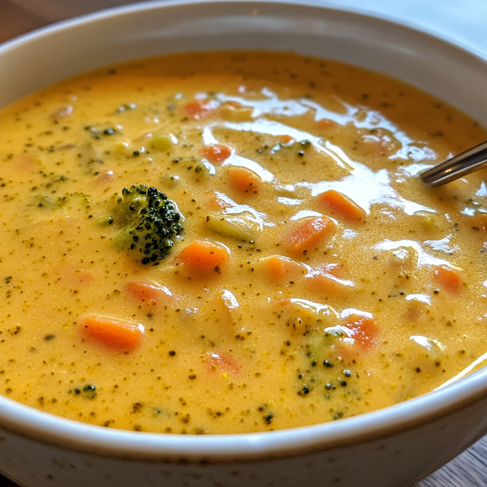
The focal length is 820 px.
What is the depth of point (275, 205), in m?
0.251
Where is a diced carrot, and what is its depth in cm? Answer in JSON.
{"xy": [112, 333], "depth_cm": 21.7}
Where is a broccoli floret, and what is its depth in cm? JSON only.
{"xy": [146, 222], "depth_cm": 23.5}
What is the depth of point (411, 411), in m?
0.174
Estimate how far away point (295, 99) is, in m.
0.300
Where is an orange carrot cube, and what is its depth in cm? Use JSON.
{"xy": [308, 235], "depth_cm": 23.9}
